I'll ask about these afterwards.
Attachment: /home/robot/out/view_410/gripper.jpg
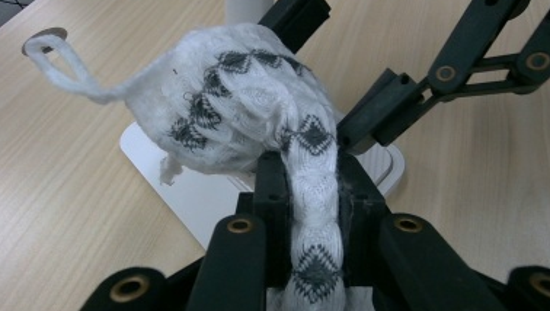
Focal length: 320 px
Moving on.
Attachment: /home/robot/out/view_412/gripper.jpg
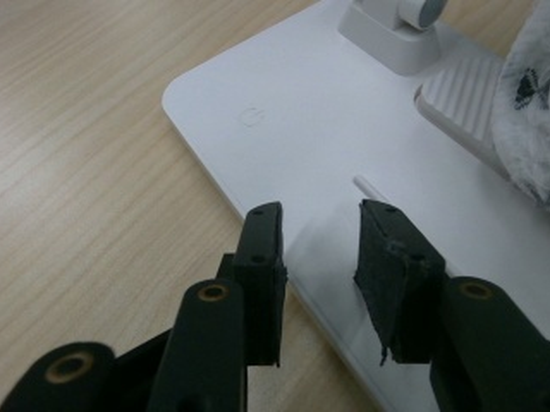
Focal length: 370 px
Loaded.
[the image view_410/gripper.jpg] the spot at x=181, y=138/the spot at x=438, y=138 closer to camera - The spot at x=181, y=138
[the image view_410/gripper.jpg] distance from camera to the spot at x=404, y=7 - 11.6 inches
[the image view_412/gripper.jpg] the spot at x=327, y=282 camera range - 4.2 inches
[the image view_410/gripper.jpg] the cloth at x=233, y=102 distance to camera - 3.3 inches
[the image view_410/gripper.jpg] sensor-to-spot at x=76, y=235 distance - 8.2 inches
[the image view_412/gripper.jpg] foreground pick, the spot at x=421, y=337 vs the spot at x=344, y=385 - The spot at x=421, y=337
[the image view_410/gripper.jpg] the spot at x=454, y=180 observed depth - 7.6 inches
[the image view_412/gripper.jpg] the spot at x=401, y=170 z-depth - 4.6 inches
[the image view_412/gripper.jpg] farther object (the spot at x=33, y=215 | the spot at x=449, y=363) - The spot at x=33, y=215
